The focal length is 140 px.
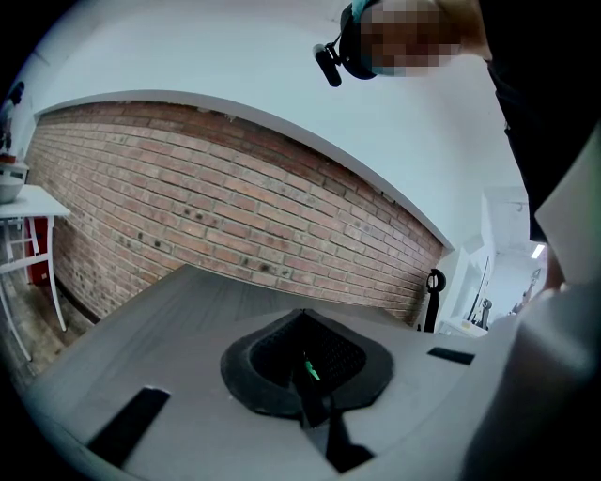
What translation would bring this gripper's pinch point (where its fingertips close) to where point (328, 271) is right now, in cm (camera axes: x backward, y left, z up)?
(-60.0, -12.8, -10.9)

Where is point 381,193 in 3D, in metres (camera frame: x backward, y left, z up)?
(-0.754, -0.474, 0.276)

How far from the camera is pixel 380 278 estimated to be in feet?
2.73

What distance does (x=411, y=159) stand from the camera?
2.106ft

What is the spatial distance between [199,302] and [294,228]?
0.46 m

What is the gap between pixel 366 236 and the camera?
760 millimetres

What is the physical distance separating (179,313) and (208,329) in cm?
8.7

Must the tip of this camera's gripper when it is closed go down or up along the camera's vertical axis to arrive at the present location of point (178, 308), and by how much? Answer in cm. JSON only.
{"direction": "down", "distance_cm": 12.3}

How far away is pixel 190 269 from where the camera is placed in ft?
1.58

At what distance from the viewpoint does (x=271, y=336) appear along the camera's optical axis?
6.8cm

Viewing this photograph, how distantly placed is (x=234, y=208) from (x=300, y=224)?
0.30 meters

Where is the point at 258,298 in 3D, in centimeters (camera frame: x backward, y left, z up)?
(-50.8, 16.5, -22.6)

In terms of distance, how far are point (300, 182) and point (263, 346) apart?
2.118 feet

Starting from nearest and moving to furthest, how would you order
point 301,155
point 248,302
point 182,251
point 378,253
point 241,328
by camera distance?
1. point 241,328
2. point 248,302
3. point 182,251
4. point 301,155
5. point 378,253

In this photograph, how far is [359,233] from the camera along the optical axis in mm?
743

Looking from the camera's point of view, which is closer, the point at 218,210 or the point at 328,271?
the point at 218,210

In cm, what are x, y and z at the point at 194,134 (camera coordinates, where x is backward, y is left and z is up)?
(-46.0, 48.1, 47.3)

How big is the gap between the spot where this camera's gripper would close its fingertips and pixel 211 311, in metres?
0.37

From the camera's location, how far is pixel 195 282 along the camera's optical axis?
1.378 feet

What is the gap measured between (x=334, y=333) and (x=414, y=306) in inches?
58.78

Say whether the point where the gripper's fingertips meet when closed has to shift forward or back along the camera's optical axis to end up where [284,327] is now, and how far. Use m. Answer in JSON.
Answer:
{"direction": "back", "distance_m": 0.033}

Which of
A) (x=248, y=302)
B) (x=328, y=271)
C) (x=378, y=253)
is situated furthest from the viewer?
(x=378, y=253)

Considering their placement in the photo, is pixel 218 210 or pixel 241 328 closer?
pixel 241 328

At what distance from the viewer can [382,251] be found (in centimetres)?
80.9

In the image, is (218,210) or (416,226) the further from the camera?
(416,226)

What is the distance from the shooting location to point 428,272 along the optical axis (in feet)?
3.37

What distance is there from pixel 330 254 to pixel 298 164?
0.46m
